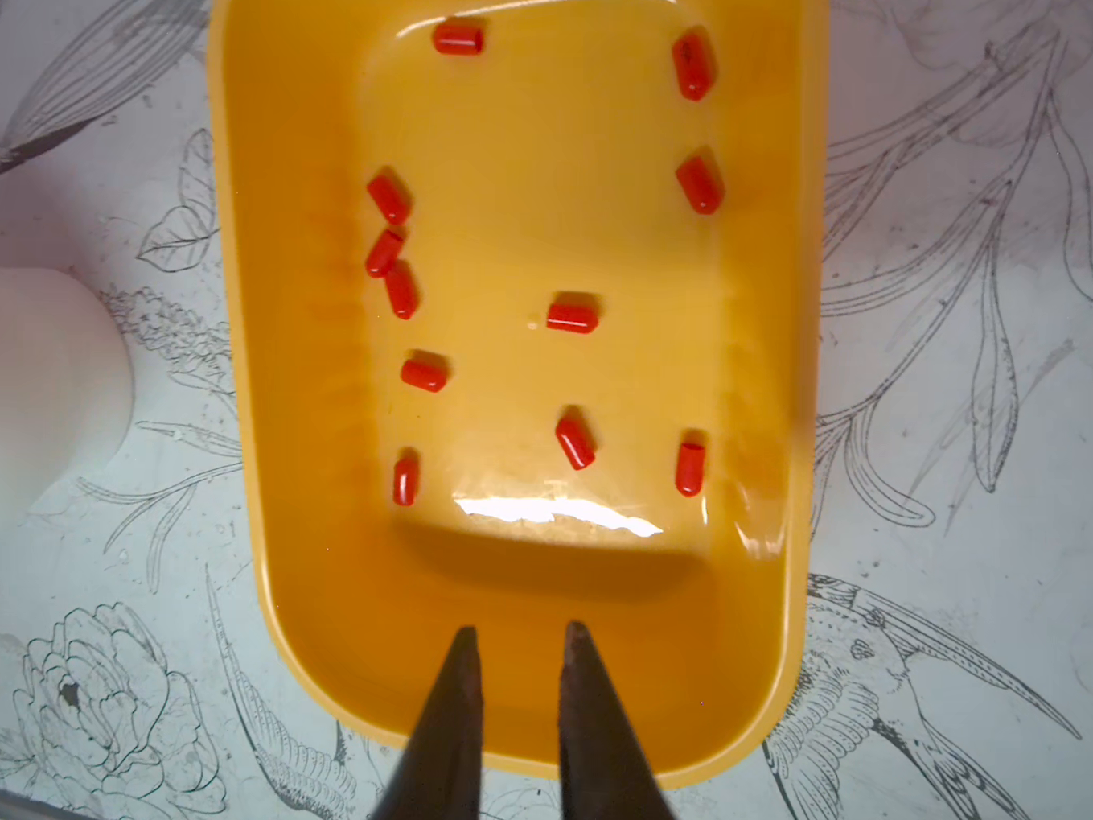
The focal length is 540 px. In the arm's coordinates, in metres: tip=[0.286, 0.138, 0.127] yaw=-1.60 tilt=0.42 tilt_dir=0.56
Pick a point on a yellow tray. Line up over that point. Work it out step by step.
Yellow tray: at (228, 211)
Spot straight below the gripper: (594, 455)
Offset right in the picture ≈ -0.104 m
Offset up in the picture ≈ 0.081 m
Picture right, in the arm's axes = (cos(yaw), sin(yaw)) = (cos(-1.60), sin(-1.60)) = (-0.029, -1.000)
Picture up, in the arm's axes = (-sin(yaw), cos(yaw)) = (1.000, -0.029)
Move = offset right × picture right + offset up × picture up = -0.104 × (-0.029, -1.000) + 0.081 × (1.000, -0.029) = (0.084, 0.102) m
Goal = tip + move = (0.286, 0.138) + (0.084, 0.102) = (0.370, 0.240) m
Distance to move = √(0.084² + 0.102²) = 0.132 m
Lined up already (within 0.02 m)? 0.132 ≥ 0.02, so no
